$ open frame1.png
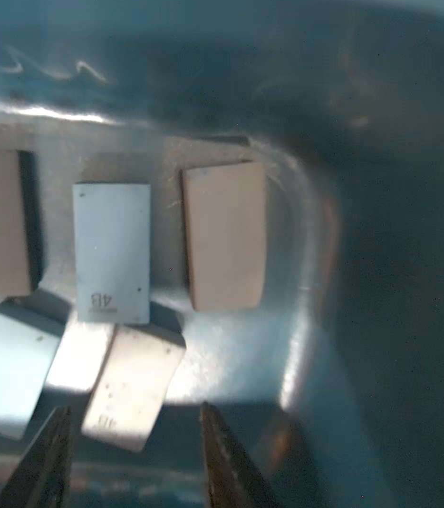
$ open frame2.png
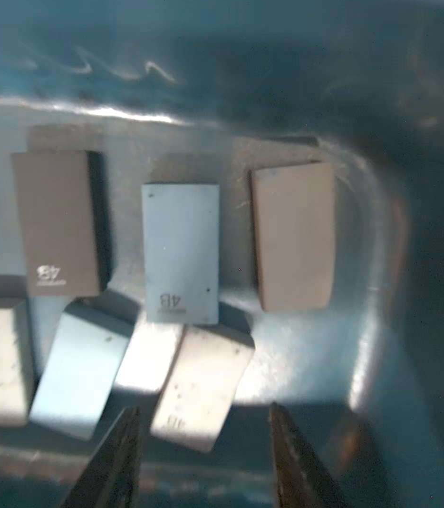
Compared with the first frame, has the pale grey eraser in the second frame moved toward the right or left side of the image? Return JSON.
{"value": "right"}
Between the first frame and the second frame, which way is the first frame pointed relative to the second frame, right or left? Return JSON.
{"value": "right"}
